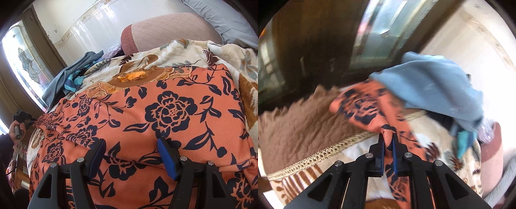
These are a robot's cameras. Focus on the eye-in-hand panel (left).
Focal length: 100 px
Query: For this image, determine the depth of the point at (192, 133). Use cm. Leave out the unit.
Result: 9.4
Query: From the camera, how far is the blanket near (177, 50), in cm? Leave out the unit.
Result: 24.5
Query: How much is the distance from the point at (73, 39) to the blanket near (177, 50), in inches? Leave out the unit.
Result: 42.8
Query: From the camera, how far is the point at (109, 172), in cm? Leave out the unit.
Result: 10.1
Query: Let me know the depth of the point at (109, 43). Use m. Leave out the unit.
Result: 1.472
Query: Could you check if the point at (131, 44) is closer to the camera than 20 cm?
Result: No
